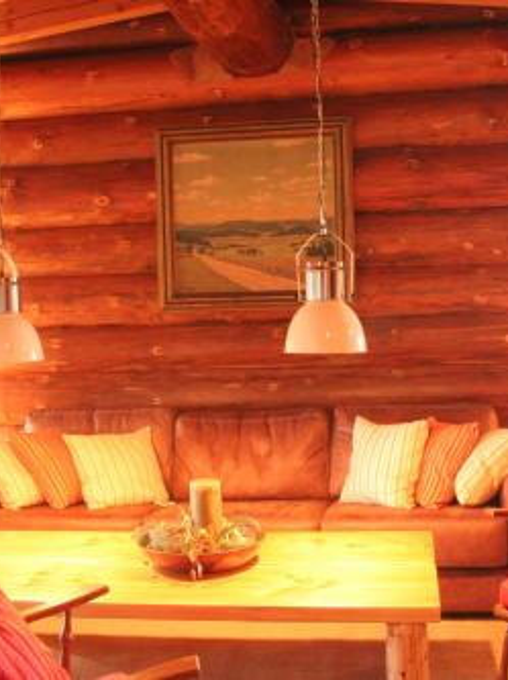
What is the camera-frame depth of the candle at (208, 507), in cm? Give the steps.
Edges: (205, 477), (210, 537)
True size across the view: about 21.1 cm
Size in the image = sqrt((210 - 205)^2 + (537 - 477)^2) = 60 px
Focal length: about 980 px
Distance from the camera = focal length * true size / size in the image = 980 * 21.1 / 60 = 344.6 cm
